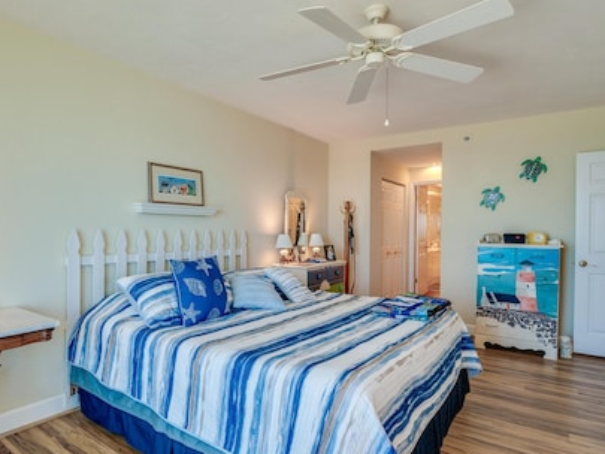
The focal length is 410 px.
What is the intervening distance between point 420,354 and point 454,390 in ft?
2.29

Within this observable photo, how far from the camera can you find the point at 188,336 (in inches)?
81.8

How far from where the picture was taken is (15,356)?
226 cm

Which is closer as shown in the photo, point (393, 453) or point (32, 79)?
point (393, 453)

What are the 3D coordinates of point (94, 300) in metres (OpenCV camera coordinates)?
(-1.47, 0.52, 2.67)

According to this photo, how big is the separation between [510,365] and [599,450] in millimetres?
1551

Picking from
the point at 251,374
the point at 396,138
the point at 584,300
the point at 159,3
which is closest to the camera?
the point at 251,374

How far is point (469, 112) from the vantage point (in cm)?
453

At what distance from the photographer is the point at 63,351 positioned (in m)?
2.53

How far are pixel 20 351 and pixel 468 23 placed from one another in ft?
9.87

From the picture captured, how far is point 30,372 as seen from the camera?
2341mm

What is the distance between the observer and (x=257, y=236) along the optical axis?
431 centimetres

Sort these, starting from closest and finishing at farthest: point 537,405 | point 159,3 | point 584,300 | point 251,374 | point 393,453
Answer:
point 393,453, point 251,374, point 159,3, point 537,405, point 584,300

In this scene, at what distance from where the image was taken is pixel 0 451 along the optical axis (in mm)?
1800

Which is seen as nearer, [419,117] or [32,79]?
[32,79]

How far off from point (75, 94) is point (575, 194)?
4.67 meters

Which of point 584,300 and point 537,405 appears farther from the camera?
point 584,300

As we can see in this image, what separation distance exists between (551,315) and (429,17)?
10.8 feet

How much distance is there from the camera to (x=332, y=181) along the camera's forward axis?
5.80 metres

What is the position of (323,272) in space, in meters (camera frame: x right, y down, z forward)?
(0.19, 0.50, 4.51)

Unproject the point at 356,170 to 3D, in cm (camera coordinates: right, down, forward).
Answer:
(67, -74, 564)

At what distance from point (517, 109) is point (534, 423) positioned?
301cm

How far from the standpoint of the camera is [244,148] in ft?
13.5
